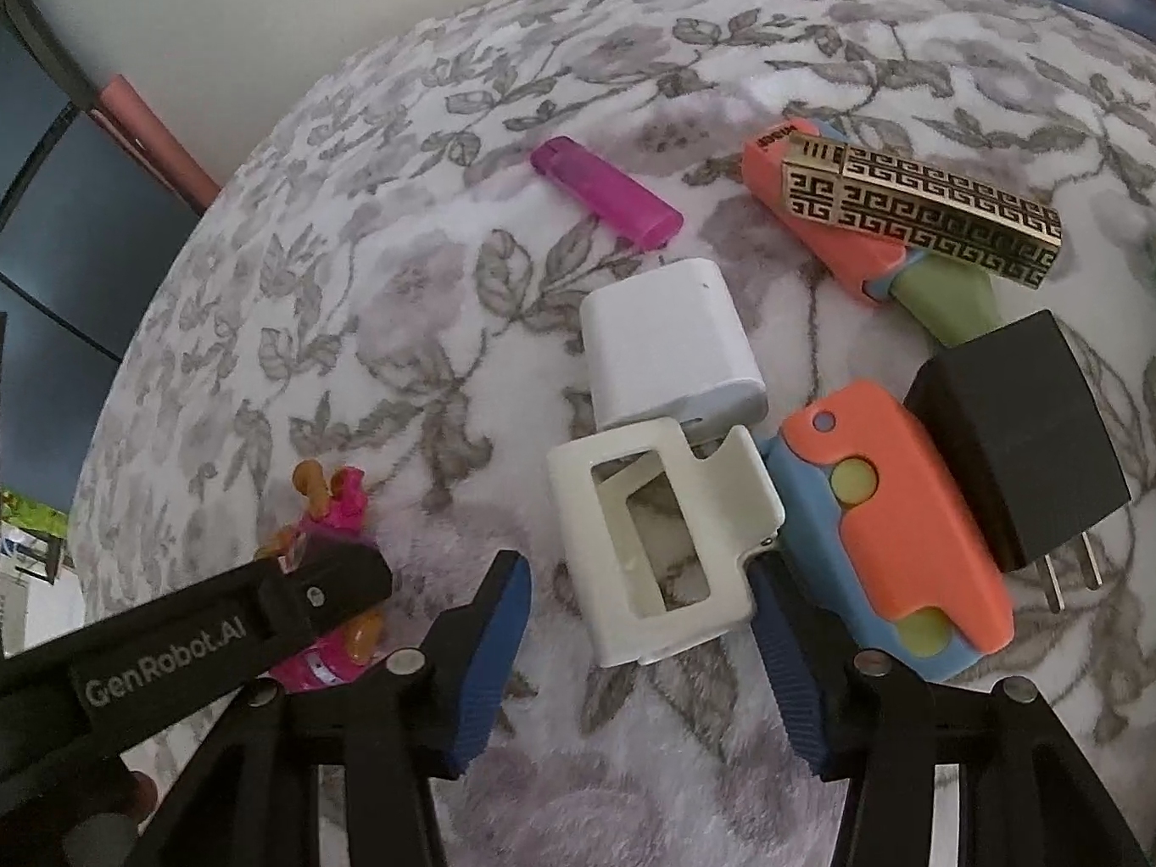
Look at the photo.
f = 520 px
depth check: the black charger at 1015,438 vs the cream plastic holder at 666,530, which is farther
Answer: the cream plastic holder
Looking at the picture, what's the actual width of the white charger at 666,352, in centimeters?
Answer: 4.1 centimetres
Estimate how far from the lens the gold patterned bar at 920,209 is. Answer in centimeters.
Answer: 11.1 centimetres
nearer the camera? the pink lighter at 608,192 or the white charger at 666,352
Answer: the white charger
